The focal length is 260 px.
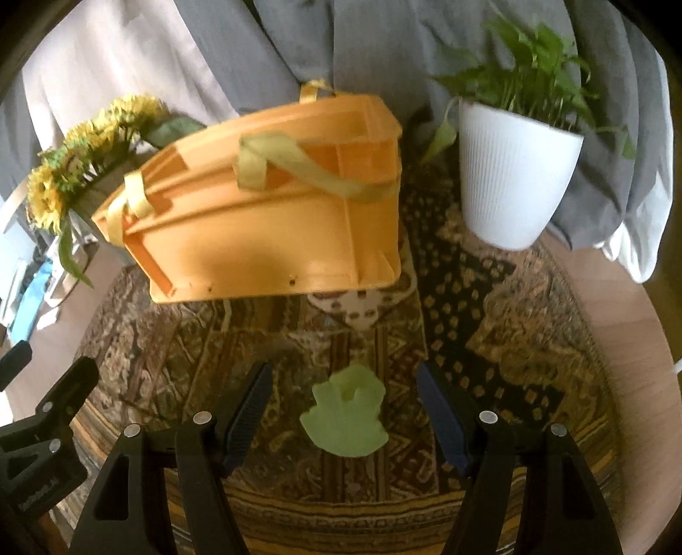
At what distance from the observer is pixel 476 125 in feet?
0.608

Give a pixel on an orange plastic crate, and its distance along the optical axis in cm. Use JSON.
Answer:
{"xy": [272, 205], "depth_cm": 18.3}

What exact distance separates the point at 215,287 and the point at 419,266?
21.0 centimetres

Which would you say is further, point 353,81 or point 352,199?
point 353,81

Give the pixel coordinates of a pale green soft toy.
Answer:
(343, 421)

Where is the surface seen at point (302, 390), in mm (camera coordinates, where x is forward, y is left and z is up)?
(187, 30, -86)

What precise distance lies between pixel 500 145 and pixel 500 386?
0.200 m

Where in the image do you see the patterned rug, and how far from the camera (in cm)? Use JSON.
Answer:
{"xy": [511, 342], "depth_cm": 18.5}

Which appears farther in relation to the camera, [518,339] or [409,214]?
[409,214]

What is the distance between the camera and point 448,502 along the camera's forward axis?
0.114 metres

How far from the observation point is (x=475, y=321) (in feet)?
0.674

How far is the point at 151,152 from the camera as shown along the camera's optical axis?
0.307 meters

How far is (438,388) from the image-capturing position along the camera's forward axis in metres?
0.086

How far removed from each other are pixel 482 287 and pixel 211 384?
10.43 inches

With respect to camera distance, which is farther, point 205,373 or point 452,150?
point 452,150

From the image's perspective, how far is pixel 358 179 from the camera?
15.3cm

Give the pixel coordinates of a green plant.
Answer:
(538, 76)

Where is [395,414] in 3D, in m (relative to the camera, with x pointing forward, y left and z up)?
(0.165, -0.038, -0.096)

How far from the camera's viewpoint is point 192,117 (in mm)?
320

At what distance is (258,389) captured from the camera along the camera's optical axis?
9.0 cm

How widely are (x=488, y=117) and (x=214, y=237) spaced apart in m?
0.257
